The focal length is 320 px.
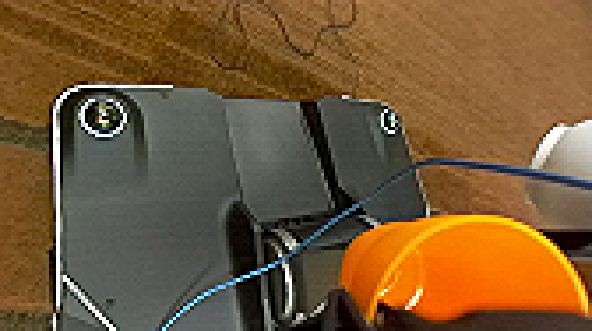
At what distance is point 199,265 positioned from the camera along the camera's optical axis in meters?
0.41

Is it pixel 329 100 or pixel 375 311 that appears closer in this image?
pixel 375 311

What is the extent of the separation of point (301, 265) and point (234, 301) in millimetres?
112

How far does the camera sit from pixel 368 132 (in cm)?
66.9

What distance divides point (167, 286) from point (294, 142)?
0.33 meters

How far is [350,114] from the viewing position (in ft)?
2.17

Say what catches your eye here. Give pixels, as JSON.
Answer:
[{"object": "orange bowl", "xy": [466, 265]}]

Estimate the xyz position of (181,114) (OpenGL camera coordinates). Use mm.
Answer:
(-168, 75, -470)

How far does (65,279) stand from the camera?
351 mm

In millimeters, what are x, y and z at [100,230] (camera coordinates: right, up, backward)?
(-235, -79, -384)

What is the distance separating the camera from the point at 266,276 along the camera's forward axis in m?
0.41

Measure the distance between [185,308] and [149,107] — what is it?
0.27 meters

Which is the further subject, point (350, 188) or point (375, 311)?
point (350, 188)

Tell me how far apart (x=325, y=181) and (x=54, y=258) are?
0.42 meters

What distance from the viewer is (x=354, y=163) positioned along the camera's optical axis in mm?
624

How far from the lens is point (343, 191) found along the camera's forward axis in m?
0.59

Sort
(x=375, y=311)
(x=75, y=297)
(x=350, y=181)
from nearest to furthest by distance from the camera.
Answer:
(x=375, y=311) → (x=75, y=297) → (x=350, y=181)

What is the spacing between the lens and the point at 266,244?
409mm
